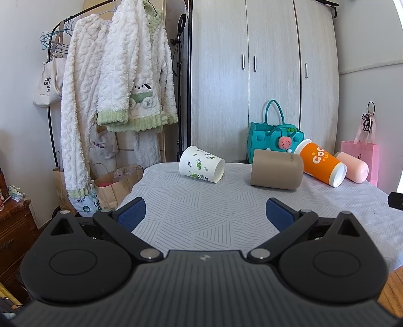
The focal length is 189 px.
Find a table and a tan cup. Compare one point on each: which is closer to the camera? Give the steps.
Table: pixel (201, 206), depth ~ 30.3 cm
Tan cup: pixel (276, 169), depth ~ 33.9 cm
Comparison: 30.3 < 33.9
Closer to the camera: table
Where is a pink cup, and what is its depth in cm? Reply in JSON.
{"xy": [352, 166], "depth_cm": 37.1}
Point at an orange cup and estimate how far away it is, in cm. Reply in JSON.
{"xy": [321, 163], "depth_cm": 37.5}
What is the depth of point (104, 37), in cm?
68.2
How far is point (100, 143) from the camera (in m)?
1.115
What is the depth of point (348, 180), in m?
0.387
